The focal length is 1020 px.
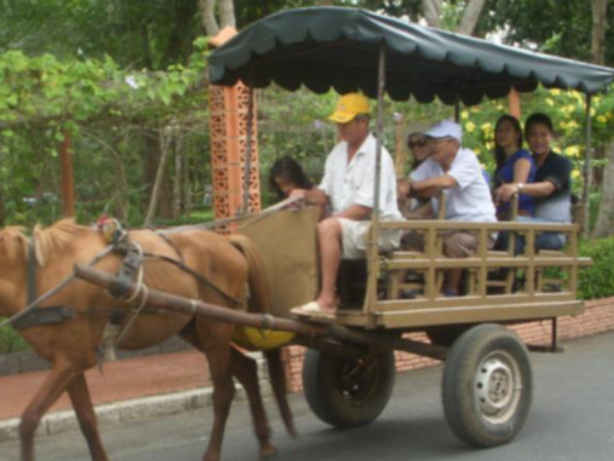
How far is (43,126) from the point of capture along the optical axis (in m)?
11.2

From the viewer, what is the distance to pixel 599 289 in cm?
1416

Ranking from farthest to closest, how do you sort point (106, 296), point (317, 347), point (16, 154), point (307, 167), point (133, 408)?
1. point (307, 167)
2. point (16, 154)
3. point (133, 408)
4. point (317, 347)
5. point (106, 296)

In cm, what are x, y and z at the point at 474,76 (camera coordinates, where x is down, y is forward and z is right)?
(-129, 875, 140)

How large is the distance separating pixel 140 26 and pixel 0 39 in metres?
3.50

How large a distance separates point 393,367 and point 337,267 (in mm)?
1870

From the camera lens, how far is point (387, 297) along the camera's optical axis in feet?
22.9

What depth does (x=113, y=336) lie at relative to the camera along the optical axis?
20.4 ft

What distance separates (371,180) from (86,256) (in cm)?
203

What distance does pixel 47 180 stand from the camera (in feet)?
72.3

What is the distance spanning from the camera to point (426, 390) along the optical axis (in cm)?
1025

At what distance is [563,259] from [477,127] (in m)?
7.48

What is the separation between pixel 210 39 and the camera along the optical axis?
400 inches

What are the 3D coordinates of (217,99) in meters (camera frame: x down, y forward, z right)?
(-1.37, 10.65, -0.93)

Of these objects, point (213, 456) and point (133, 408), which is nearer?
point (213, 456)

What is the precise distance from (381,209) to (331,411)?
1.89 meters

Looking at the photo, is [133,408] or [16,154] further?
[16,154]

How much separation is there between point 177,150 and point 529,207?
13371 millimetres

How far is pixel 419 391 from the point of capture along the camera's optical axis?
33.3 ft

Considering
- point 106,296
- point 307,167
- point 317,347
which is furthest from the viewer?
point 307,167

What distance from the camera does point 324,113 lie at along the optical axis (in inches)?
480

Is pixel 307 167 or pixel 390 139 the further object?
pixel 307 167

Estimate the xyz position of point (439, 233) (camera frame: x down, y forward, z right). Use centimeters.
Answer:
(2, 714, 90)
